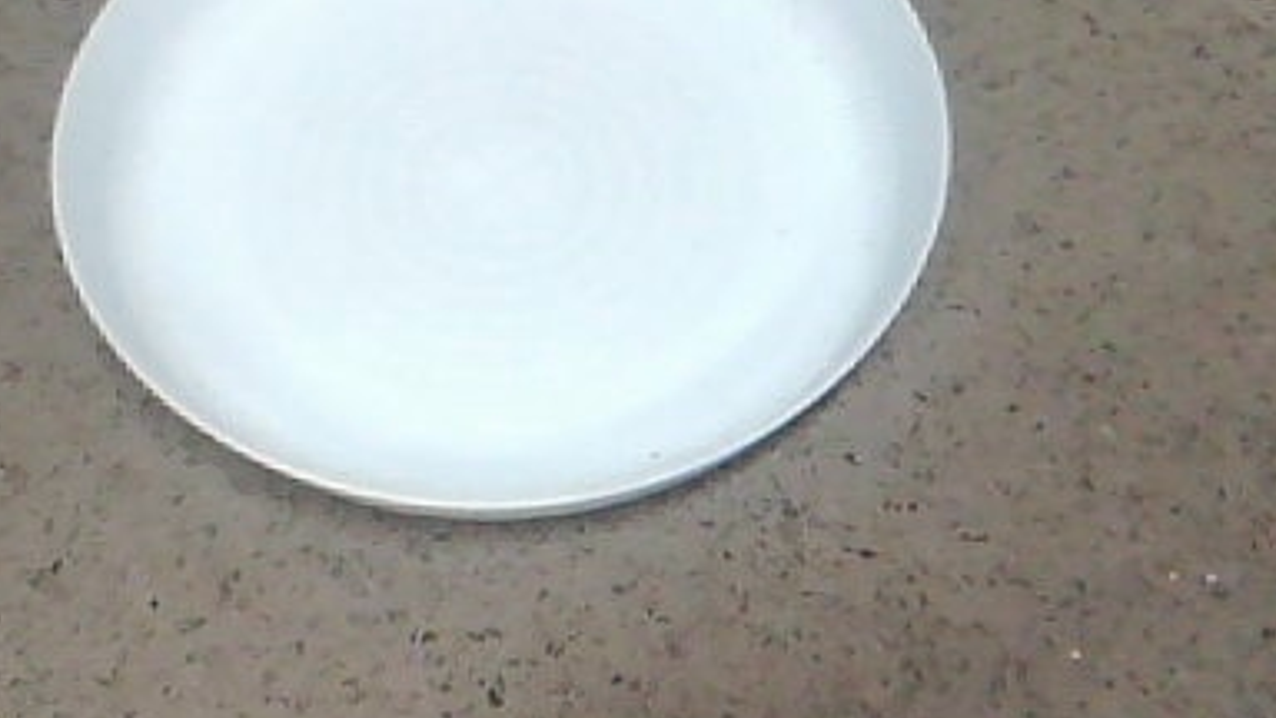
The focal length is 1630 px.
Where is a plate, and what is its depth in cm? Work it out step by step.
Pixel: (500, 164)
Endpoints: (54, 174), (945, 174)
Span in the image = 945 - 54 = 891 px
Actual span ≈ 18.0 cm
Distance from the camera = focal length * actual span / span in the image = 1630 * 18.0 / 891 = 32.9 cm
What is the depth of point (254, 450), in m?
0.301
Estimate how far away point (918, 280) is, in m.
0.335
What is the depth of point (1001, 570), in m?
0.305
